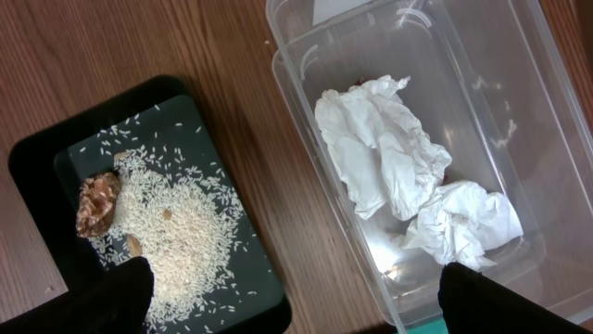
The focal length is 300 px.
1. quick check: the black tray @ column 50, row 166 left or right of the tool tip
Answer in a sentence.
Compared with the jaws, the black tray @ column 50, row 166 is off to the left.
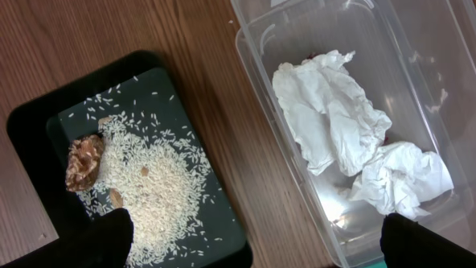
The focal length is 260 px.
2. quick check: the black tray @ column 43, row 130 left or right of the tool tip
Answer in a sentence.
Compared with the jaws, the black tray @ column 43, row 130 is off to the left.
